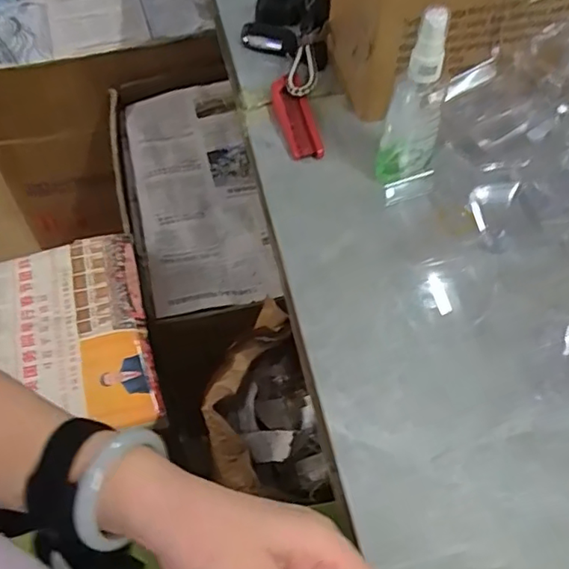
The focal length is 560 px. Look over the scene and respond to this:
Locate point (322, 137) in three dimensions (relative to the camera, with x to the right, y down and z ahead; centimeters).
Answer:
(3.3, -13.1, 55.8)

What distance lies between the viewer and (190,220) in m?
1.00

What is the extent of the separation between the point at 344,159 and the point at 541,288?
0.21 metres

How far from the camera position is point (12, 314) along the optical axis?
772mm

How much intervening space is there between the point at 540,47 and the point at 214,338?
530 mm

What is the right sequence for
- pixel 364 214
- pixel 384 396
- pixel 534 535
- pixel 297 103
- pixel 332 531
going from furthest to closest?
pixel 297 103 > pixel 364 214 > pixel 384 396 > pixel 534 535 > pixel 332 531

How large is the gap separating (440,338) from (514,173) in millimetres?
182

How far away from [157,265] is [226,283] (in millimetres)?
122

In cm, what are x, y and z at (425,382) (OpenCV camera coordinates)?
(9.7, 7.1, 39.4)

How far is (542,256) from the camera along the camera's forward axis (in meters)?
0.47

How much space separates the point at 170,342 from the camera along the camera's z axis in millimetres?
858

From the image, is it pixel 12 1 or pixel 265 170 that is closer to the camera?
pixel 265 170

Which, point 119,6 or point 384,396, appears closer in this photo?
point 384,396

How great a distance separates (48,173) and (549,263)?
1252 mm

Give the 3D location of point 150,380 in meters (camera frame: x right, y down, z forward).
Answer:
(-0.176, 0.129, 0.710)

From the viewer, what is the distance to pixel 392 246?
480 millimetres

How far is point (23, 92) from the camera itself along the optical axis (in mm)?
1220

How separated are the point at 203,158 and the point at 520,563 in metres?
0.92

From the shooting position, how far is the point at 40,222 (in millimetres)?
1557

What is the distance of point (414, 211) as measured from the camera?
0.50m

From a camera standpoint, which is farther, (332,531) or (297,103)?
(297,103)

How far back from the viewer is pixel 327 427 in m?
0.38

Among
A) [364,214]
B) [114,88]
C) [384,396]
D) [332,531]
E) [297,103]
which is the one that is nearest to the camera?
[332,531]
